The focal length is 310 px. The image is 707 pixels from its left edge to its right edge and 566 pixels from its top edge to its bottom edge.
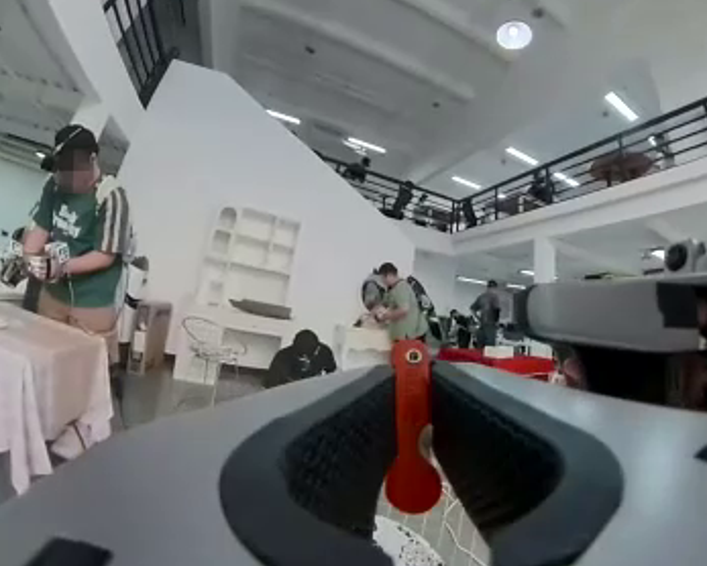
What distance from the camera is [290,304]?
11.689ft

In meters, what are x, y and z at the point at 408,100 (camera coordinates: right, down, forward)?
(1.095, -3.930, 5.805)

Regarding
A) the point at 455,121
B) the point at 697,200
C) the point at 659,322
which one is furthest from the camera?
the point at 455,121

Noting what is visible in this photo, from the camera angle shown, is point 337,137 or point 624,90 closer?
point 624,90

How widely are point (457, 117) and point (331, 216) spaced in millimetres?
4424

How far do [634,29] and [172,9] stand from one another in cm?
766.4

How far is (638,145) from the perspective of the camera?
9.611 feet

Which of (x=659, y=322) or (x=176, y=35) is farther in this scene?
(x=176, y=35)

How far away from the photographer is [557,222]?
12.877 feet

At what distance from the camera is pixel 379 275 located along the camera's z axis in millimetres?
4101

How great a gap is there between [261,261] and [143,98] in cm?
252.1

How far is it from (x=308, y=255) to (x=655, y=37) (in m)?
6.11

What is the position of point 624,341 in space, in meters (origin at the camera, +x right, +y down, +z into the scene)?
(0.104, 0.028, 0.094)

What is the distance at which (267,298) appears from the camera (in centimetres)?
347.2

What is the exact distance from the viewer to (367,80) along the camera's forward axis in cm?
543.5

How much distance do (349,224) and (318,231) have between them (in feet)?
1.44

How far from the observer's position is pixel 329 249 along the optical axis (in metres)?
3.82

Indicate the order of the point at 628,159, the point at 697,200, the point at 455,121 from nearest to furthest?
1. the point at 697,200
2. the point at 628,159
3. the point at 455,121

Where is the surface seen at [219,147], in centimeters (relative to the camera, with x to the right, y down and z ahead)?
(-164.6, -153.3, 336.0)

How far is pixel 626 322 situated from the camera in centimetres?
9.4

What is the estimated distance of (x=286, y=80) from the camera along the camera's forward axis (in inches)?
229.78

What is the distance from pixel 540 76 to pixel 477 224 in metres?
3.32

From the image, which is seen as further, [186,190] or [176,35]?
[176,35]
